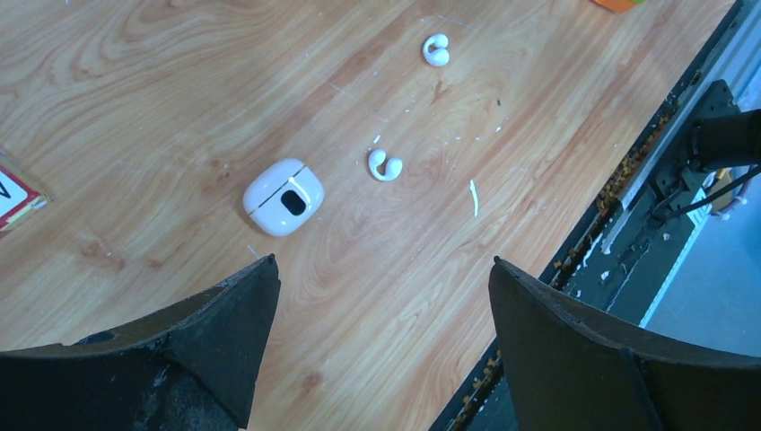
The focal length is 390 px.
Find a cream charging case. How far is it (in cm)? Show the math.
Pixel: (284, 195)
Edges: (257, 224), (310, 170)
Span in pixels = √((310 - 257)² + (224 - 170)²) = 76 px
Actual span ≈ 5.2 cm
Distance from the camera = focal length · actual span / span in pixels = 390 · 5.2 / 76 = 26.7 cm
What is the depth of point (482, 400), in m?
0.37
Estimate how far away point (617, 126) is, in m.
0.44
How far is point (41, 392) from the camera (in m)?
0.05
